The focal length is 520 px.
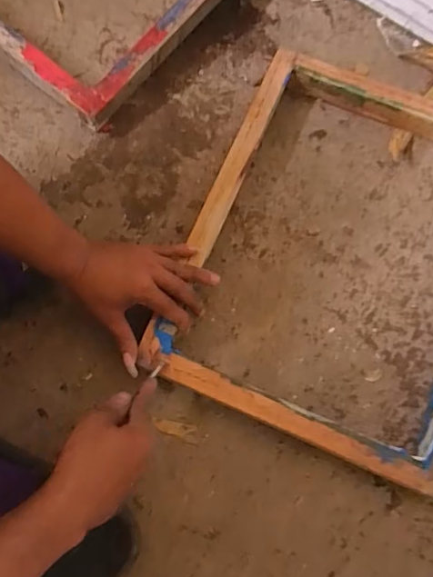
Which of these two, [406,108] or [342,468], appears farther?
[406,108]

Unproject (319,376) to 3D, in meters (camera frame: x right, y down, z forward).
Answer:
(0.116, 0.102, 0.628)

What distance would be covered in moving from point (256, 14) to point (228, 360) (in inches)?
19.28

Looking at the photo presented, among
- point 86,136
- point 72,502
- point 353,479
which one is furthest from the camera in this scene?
point 86,136

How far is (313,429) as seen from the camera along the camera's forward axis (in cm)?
57.5

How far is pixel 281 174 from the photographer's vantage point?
684 mm

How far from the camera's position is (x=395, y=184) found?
69.4cm

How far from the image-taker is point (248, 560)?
57.2 cm

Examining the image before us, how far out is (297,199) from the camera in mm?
680

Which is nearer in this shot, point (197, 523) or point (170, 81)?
point (197, 523)

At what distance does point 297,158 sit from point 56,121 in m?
0.32

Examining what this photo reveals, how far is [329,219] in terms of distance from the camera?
679mm

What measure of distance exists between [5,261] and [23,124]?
0.20m

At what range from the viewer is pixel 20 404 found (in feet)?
1.92

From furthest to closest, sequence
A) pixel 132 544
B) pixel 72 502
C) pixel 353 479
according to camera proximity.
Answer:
1. pixel 353 479
2. pixel 132 544
3. pixel 72 502

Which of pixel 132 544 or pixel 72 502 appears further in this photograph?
pixel 132 544

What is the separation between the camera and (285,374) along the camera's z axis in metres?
0.62

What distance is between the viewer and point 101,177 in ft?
2.17

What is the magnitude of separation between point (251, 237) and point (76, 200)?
0.23 m

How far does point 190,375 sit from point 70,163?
0.32 metres

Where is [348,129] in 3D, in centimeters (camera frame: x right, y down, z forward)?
(16.9, -21.0, 71.3)

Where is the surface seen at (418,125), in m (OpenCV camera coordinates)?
(0.248, -0.205, 0.692)

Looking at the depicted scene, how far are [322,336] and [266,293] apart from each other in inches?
3.22
